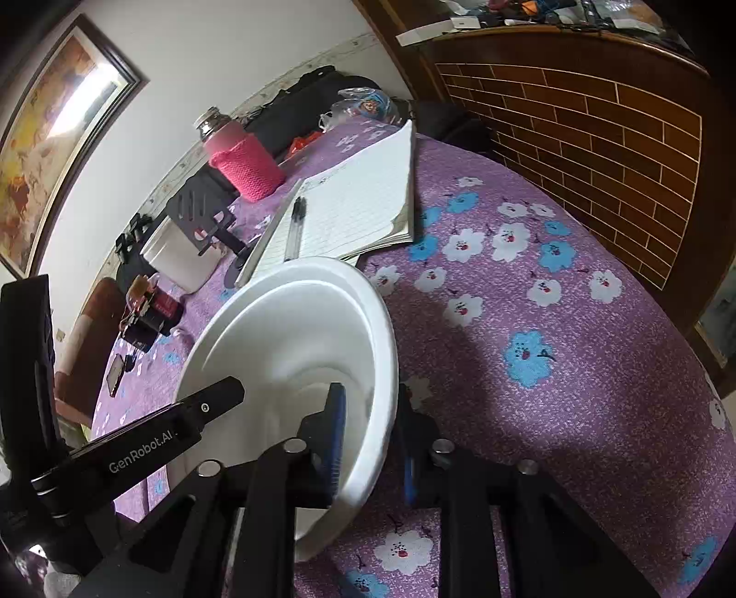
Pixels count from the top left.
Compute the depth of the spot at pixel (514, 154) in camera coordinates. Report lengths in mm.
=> 747
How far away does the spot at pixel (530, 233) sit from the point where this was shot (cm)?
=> 13.2
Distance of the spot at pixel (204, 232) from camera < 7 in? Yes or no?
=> no
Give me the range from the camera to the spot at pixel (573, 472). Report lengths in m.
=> 0.075
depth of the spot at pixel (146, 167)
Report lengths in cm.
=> 109.7
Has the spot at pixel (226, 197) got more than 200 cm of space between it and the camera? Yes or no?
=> no
